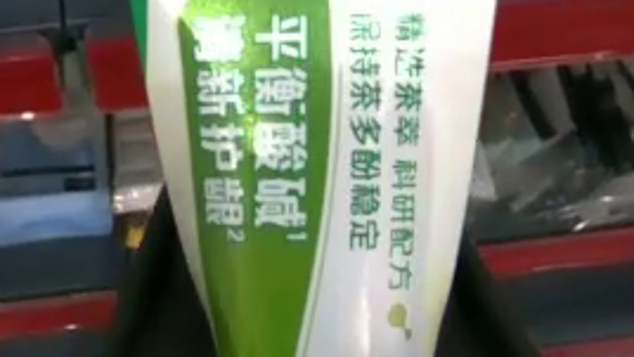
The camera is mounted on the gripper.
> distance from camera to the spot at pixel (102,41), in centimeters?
36.0
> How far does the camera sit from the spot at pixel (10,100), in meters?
0.371
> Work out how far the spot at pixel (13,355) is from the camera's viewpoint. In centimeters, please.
106.5
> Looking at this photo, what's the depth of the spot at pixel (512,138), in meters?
0.788
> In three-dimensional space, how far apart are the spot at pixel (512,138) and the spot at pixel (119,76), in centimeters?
50.3
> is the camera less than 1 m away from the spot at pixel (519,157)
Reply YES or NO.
YES.
